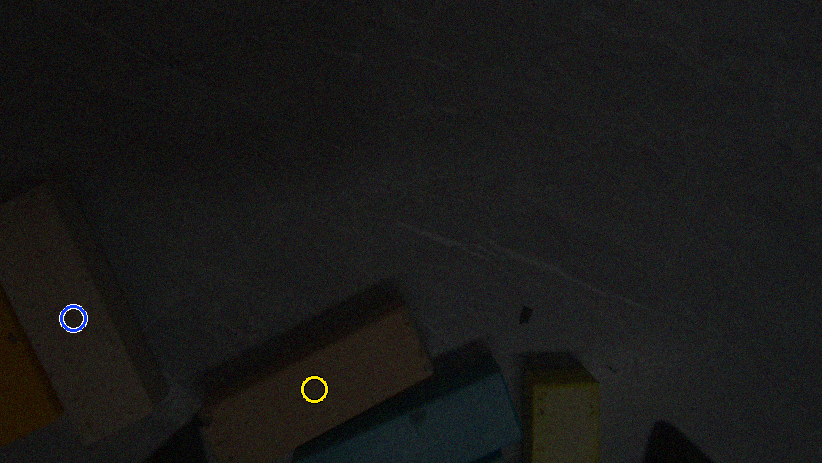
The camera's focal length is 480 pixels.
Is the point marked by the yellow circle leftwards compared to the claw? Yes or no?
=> yes
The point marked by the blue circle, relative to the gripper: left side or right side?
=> left
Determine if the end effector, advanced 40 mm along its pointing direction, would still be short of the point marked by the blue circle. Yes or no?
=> yes
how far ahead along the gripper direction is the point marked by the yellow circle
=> 71 mm
